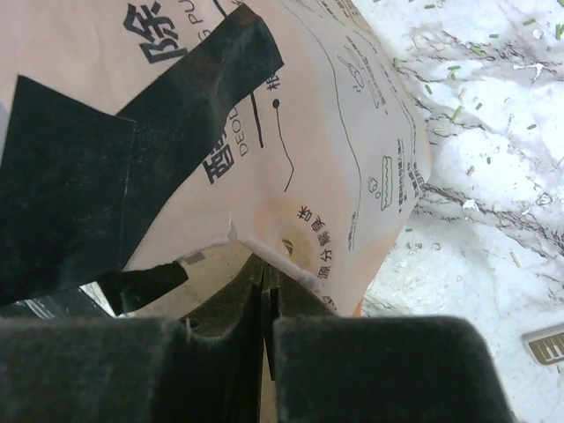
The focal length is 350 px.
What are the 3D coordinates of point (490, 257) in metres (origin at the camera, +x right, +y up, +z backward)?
(0.145, -0.031, -0.240)

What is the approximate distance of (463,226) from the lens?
242 mm

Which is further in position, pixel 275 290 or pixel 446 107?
pixel 446 107

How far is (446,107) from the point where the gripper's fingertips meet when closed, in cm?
16.5

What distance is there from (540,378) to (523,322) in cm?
4.5

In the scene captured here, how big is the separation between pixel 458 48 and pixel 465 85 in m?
0.024

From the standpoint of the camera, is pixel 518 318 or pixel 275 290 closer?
pixel 275 290

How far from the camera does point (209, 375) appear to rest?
4.0 cm

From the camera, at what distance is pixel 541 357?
0.236 meters

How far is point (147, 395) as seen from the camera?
29 millimetres

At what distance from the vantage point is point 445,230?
0.807ft

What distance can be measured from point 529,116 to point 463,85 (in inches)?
1.76

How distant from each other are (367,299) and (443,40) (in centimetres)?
19.1

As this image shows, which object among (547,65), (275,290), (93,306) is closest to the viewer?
(275,290)

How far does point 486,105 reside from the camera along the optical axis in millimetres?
221

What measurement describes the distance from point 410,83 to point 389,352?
0.236m

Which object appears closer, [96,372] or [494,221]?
[96,372]

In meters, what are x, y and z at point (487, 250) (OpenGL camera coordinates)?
(0.142, -0.026, -0.240)

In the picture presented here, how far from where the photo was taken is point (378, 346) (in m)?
0.032

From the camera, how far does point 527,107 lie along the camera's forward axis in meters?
0.215

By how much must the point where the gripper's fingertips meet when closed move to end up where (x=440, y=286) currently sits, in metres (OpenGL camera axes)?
(0.123, -0.036, -0.107)

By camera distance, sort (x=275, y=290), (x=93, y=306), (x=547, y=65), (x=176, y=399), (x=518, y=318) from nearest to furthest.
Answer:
(x=176, y=399), (x=275, y=290), (x=547, y=65), (x=518, y=318), (x=93, y=306)

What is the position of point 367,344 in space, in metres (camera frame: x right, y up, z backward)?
(0.008, -0.012, -0.033)

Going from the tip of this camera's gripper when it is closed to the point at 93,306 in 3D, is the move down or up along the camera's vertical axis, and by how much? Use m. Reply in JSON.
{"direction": "down", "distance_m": 0.084}

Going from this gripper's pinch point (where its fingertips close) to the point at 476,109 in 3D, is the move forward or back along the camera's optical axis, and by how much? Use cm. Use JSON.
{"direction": "forward", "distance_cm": 7.5}

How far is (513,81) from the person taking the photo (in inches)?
8.43
